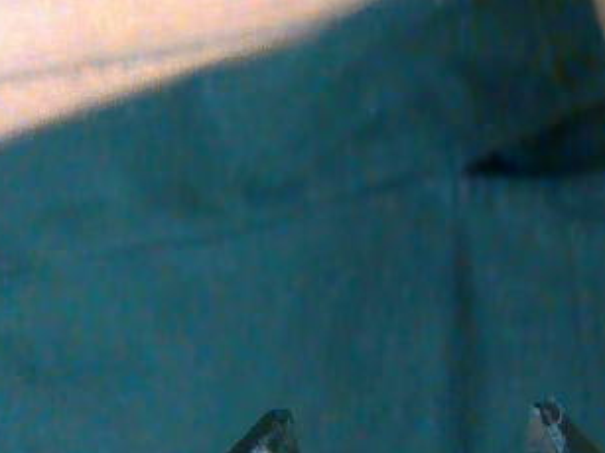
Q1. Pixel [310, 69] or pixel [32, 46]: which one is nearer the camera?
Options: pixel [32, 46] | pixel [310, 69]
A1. pixel [310, 69]

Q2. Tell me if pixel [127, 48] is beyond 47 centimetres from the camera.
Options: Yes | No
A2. No

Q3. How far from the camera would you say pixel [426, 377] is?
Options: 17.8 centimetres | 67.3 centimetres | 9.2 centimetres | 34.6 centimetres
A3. 17.8 centimetres

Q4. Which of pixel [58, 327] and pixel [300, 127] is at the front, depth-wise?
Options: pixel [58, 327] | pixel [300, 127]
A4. pixel [300, 127]

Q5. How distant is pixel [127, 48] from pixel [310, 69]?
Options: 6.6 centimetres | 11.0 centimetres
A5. 6.6 centimetres

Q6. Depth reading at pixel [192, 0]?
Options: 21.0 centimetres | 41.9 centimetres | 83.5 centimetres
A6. 21.0 centimetres

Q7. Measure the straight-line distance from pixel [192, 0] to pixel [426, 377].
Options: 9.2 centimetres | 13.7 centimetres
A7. 13.7 centimetres

